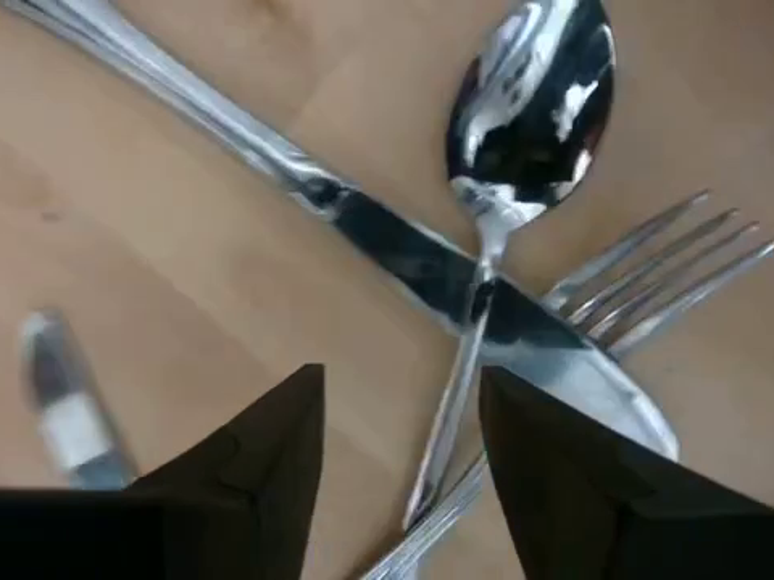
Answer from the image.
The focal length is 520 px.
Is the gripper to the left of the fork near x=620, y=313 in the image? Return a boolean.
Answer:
true
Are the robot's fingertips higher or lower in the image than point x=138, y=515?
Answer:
higher
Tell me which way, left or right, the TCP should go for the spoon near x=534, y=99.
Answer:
right
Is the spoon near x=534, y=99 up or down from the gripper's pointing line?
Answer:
up
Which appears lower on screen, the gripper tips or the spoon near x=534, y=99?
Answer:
the gripper tips
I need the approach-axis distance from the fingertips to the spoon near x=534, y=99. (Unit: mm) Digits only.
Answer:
35
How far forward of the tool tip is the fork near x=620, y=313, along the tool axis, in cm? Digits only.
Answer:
3
